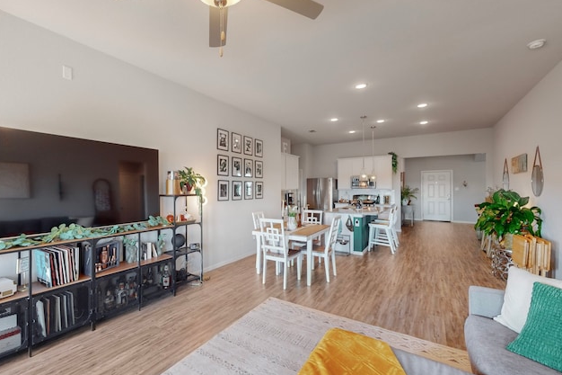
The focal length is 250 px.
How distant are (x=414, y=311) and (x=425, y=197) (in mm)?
8722

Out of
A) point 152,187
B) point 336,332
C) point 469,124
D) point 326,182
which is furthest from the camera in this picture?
point 326,182

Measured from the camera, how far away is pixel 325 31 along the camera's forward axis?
246 centimetres

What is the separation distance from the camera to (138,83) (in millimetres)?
3267

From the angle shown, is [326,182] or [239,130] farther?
[326,182]

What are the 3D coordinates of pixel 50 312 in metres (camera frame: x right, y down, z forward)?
(-2.05, 1.11, 2.24)

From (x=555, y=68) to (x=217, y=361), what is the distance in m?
5.08

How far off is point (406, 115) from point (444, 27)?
124 inches

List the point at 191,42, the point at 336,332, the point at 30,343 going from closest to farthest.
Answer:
1. the point at 336,332
2. the point at 30,343
3. the point at 191,42

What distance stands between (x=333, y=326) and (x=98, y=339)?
87.1 inches

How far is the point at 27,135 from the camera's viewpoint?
221 cm

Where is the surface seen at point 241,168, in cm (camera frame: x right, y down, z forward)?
(-79, -38, 495)

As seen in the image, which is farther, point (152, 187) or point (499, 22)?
point (152, 187)

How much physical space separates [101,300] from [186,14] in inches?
115

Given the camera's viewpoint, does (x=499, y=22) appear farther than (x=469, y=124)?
No

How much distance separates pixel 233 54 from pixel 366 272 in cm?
372

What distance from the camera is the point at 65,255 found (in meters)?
2.32

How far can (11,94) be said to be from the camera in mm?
2279

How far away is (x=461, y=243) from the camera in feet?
20.4

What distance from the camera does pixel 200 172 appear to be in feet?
13.5

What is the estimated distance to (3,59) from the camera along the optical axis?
7.33ft

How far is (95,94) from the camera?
9.35 feet

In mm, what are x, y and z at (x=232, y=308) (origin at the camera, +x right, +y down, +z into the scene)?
(-555, 1403, 2900)
